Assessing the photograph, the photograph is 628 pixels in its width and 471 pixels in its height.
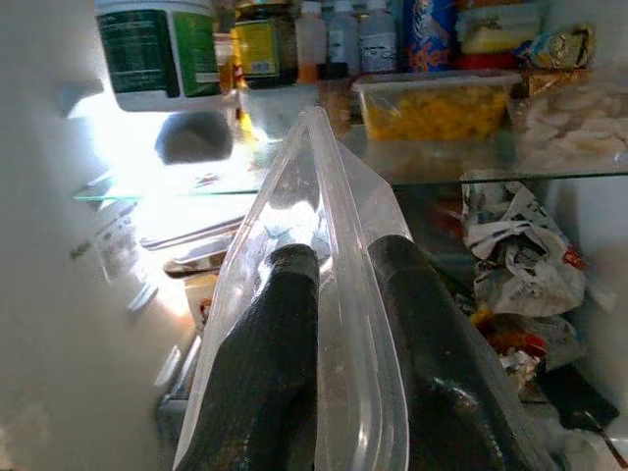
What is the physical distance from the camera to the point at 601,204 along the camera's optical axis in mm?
379

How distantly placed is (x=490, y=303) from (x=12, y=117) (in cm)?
44.2

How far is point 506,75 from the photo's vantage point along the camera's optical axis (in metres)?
0.39

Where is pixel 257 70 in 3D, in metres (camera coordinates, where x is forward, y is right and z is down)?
(0.426, -0.060, -0.173)

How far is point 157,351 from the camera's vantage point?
0.45 meters

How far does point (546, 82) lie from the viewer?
1.301 feet

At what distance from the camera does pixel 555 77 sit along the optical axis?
0.40 metres

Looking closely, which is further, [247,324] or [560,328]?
[560,328]

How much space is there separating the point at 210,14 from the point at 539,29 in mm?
379

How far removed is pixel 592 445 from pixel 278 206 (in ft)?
1.24

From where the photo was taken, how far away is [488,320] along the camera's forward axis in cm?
41.1

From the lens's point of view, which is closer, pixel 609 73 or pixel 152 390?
pixel 609 73

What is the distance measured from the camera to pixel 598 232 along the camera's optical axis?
383 millimetres

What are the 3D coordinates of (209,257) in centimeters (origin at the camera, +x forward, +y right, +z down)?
(40.6, -10.7, 2.8)

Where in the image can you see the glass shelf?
(442,162)

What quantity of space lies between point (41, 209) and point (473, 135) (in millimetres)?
406

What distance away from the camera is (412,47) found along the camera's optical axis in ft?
1.62

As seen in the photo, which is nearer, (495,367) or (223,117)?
(495,367)
